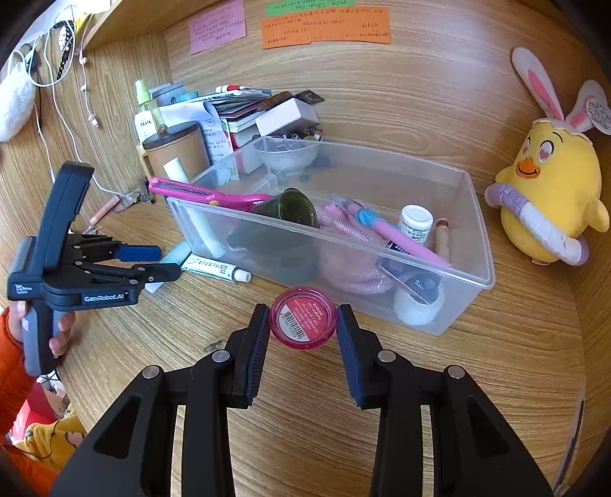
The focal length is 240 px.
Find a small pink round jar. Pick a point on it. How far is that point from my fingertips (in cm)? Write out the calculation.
Where the fingertips would meet: pixel (303, 319), depth ≈ 12.9 cm
Small pink round jar: pixel (304, 323), depth ≈ 11.8 cm
Ahead = object depth - fingertip depth = 11.8 - 12.9 = -1.1 cm
Right of the fingertips ≈ 0.0 cm
Down from the fingertips ≈ -0.1 cm
Straight-line distance = √(ahead² + right² + down²) = √((-1.1)² + 0.0² + (-0.1)²) = 1.1 cm
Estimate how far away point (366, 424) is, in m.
0.118
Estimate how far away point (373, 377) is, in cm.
7.1
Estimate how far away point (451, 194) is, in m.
0.217
